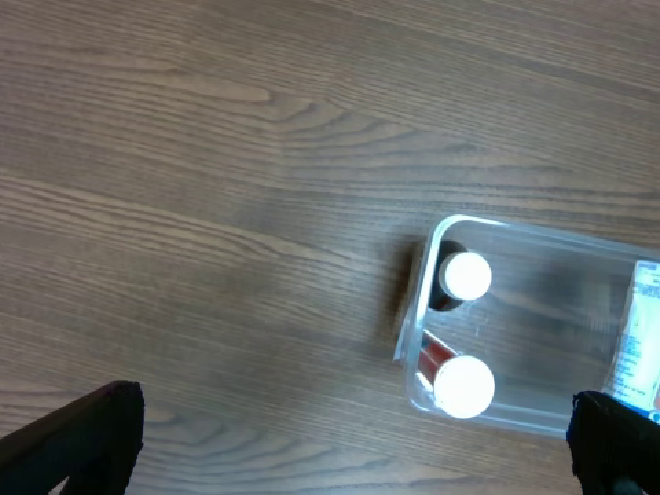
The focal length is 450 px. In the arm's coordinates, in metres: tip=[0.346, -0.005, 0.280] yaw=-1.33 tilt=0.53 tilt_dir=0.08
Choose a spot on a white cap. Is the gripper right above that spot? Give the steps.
White cap: pixel (465, 377)
Going straight down, the gripper lands at: (322, 311)
Offset right in the picture: about 0.075 m
Offset up in the picture: about -0.027 m
Picture right, in the arm's axes = (cos(yaw), sin(yaw)) = (cos(-1.33), sin(-1.33)) = (0.238, -0.971)
Picture up, in the arm's axes = (-sin(yaw), cos(yaw)) = (0.971, 0.238)
Move = offset right * picture right + offset up * picture up = 0.075 * (0.238, -0.971) + (-0.027) * (0.971, 0.238) = (-0.008, -0.079) m
Target = tip + move = (0.346, -0.005) + (-0.008, -0.079) = (0.338, -0.084) m
Length of the move = sqrt((-0.008)^2 + (-0.079)^2) = 0.079 m
Lined up (within 0.02 m)? 0.079 >= 0.02, so no
